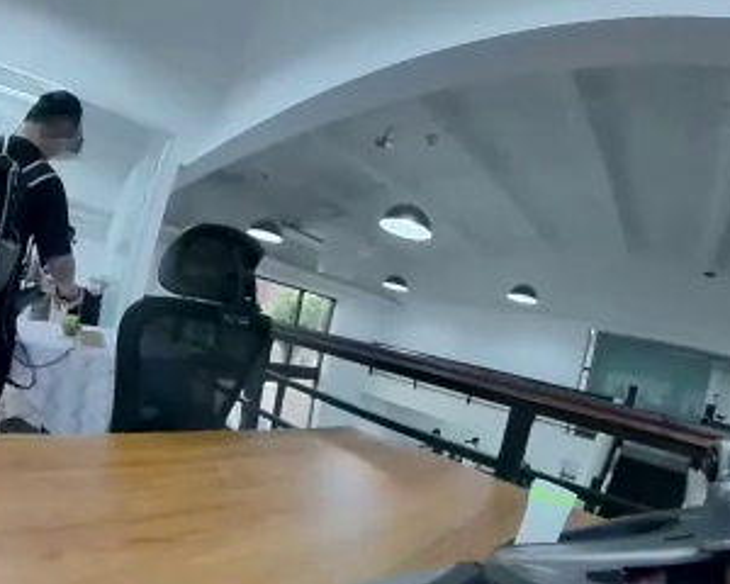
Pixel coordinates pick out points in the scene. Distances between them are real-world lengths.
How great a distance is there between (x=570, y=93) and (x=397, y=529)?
379.1cm

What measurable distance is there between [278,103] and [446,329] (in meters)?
6.032

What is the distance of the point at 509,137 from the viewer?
3.962 m

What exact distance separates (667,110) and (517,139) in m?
1.670

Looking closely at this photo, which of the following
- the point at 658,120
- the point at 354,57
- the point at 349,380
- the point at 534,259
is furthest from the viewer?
the point at 349,380

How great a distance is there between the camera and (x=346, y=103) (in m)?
1.924

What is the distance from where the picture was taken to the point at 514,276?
681.2cm

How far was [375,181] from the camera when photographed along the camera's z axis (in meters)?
5.781

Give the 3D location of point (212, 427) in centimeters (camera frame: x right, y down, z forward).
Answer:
(-48.0, 38.6, 108.7)

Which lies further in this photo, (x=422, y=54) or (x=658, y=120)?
(x=658, y=120)

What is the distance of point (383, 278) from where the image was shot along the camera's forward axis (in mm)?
7634

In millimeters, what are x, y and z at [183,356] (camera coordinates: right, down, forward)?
(-434, 135, 872)

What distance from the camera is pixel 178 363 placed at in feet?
2.847

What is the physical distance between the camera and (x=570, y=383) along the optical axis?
5.730m

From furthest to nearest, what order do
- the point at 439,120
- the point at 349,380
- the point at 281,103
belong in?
1. the point at 349,380
2. the point at 439,120
3. the point at 281,103

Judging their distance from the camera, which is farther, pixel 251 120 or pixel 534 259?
pixel 534 259

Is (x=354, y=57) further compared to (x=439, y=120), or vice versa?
(x=439, y=120)

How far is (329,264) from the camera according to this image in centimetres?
672.8

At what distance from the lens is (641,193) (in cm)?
381.7

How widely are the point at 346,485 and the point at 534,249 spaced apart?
6.965 metres

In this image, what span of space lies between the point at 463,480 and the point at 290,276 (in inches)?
274.67

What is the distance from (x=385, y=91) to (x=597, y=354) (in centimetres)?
605.3

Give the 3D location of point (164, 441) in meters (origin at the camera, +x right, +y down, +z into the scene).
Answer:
(-0.395, 0.260, 0.658)
